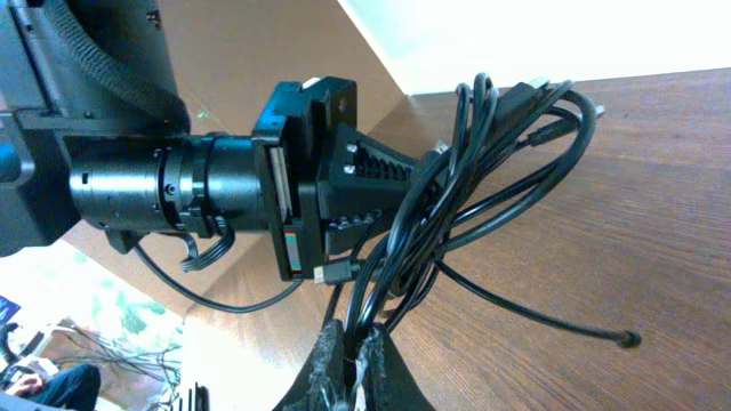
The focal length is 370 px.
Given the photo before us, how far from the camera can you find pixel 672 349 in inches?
9.95

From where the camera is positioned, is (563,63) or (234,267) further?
(234,267)

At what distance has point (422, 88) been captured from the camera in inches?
36.46

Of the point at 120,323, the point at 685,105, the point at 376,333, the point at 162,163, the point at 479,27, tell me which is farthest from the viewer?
the point at 120,323

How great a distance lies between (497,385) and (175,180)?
0.292 meters

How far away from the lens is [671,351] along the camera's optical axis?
253 mm

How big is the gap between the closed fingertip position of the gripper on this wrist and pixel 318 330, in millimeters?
454

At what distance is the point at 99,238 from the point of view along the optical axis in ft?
2.623

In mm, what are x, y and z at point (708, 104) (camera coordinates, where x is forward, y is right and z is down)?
(377, 355, -103)

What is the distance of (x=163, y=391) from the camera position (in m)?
2.262

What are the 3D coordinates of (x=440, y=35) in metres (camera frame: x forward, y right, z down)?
(0.725, 0.153, -0.332)

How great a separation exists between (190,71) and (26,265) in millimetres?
2019

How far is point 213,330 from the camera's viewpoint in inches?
28.96

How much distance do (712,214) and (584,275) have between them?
4.22 inches

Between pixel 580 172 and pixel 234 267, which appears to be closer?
pixel 580 172

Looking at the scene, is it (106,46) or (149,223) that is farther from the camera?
(149,223)

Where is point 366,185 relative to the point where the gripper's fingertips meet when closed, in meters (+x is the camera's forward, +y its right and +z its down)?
(0.091, 0.002, -0.045)

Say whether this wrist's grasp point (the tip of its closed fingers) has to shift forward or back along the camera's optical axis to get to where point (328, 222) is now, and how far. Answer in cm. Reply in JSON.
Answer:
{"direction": "forward", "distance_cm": 10.0}

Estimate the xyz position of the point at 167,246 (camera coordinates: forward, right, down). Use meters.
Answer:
(0.857, -0.452, 0.095)

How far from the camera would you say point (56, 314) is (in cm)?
210.5

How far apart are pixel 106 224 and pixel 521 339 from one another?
1.069 ft

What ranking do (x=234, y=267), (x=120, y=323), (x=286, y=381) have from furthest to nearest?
(x=120, y=323) → (x=234, y=267) → (x=286, y=381)

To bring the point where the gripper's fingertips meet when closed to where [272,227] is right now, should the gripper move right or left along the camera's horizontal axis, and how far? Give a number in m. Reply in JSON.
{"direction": "left", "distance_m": 0.046}

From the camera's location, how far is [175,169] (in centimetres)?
19.0

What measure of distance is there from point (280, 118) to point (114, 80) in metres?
0.077

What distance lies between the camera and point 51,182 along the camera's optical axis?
0.194m

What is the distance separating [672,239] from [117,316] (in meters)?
2.695
